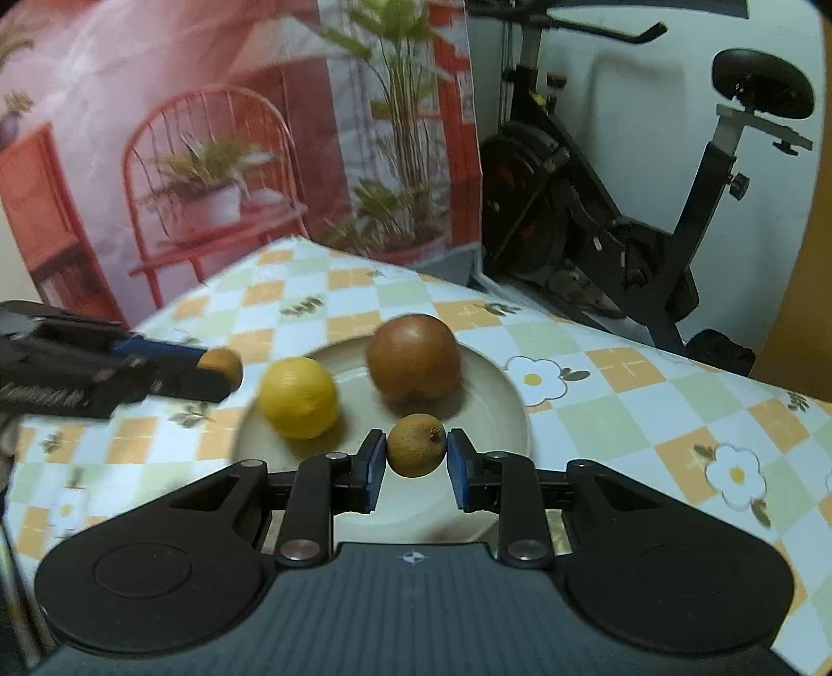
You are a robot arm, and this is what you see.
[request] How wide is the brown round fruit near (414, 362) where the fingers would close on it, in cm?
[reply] 6.2
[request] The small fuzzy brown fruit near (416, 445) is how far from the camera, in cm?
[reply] 12.8
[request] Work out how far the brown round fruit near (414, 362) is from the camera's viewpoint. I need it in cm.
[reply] 24.4
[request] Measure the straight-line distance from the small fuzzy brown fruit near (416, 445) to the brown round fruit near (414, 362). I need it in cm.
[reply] 11.8
